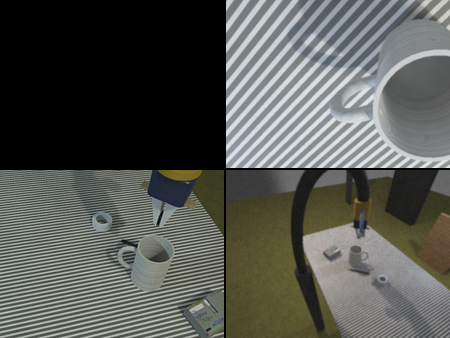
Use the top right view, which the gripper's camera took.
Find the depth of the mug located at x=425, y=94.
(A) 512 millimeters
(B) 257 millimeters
B
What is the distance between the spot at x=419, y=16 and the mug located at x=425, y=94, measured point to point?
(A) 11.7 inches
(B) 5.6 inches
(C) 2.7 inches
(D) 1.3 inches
C
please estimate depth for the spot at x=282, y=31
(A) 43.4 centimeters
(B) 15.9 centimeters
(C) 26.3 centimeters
C
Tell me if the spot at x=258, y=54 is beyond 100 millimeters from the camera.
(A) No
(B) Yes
B
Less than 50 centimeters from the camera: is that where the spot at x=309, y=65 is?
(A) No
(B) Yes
B
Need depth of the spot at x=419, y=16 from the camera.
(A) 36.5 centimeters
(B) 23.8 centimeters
B
